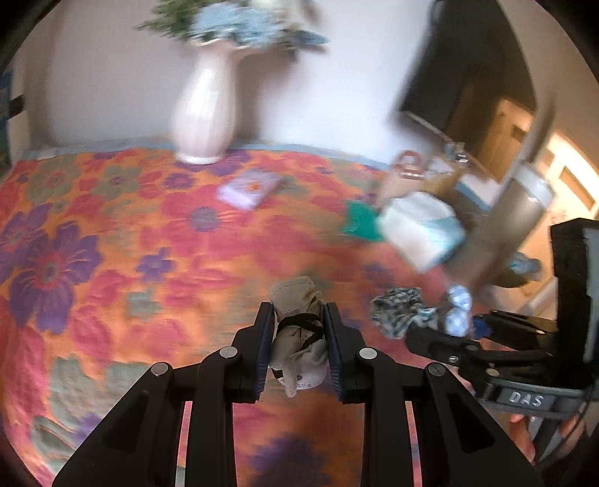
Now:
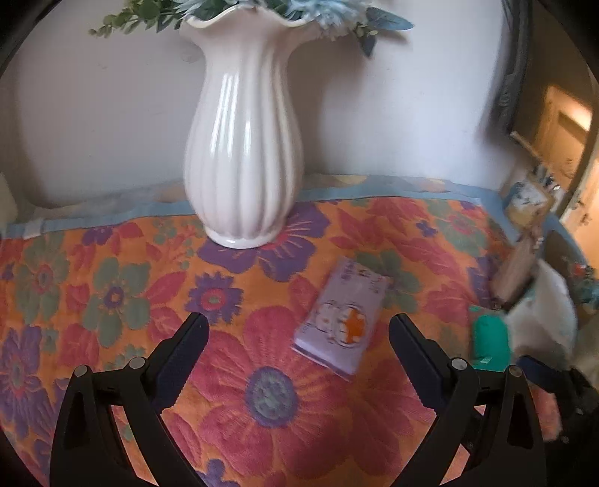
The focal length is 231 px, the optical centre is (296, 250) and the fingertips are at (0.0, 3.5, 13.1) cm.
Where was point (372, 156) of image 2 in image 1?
[294, 131]
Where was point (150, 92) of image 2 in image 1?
[154, 73]
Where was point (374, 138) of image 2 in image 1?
[296, 117]
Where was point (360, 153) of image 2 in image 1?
[285, 128]
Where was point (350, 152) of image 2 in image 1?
[277, 127]
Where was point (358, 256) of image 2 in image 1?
[268, 173]
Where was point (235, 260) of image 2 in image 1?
[194, 167]
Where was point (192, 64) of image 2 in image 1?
[184, 60]
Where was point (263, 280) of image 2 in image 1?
[209, 175]
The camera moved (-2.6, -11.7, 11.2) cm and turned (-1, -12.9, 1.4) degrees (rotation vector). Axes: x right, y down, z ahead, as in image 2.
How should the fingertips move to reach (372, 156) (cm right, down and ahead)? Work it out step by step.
Same point in image 1: (294, 131)
Lens distortion: too large to triangulate
Depth ~ 30.2 cm
Right of the camera ~ 11.0 cm
Down from the camera ~ -13.7 cm
Offset = (right, down, depth) - fingertips = (11.0, -13.7, 30.2) - (0.0, 3.5, 13.1) = (11.0, -17.2, 17.1) cm
Is that point where the fingertips would close? no
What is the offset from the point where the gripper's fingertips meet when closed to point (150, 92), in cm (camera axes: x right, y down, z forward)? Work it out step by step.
Same point in image 1: (154, 73)
Lens distortion: too large to triangulate
Depth ~ 16.1 cm
Right of the camera ~ -15.2 cm
Down from the camera ~ -16.5 cm
Offset = (right, down, depth) - fingertips = (-15.2, -16.5, 16.1) - (0.0, 3.5, 13.1) = (-15.2, -20.0, 3.0) cm
Is that point where the fingertips would close? no
